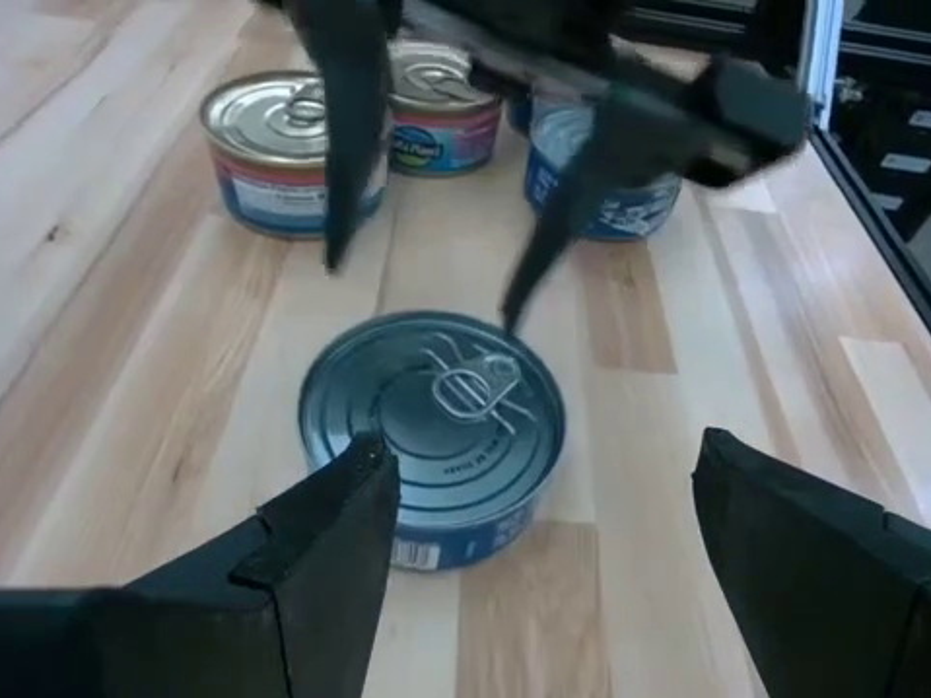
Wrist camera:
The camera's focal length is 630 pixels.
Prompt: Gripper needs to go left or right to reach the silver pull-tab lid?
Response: left

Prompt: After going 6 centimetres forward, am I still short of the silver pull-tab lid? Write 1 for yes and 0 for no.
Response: 1

